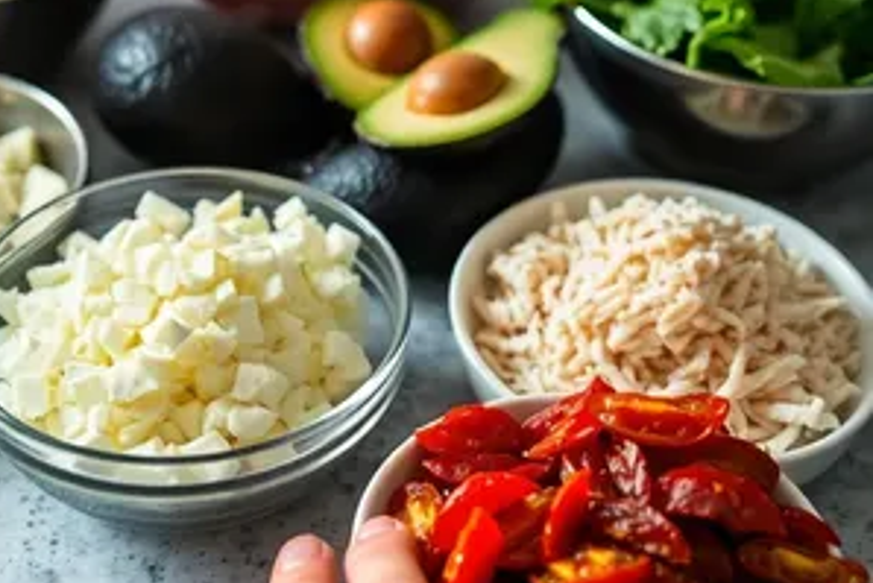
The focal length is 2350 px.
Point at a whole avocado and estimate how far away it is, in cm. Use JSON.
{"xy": [443, 186], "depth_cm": 75.9}
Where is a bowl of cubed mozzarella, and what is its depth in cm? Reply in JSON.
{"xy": [180, 344], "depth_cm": 66.7}
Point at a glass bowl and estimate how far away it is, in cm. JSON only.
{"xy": [209, 473], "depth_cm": 65.2}
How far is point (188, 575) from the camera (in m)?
0.68
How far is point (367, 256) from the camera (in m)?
0.74
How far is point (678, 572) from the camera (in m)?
0.60
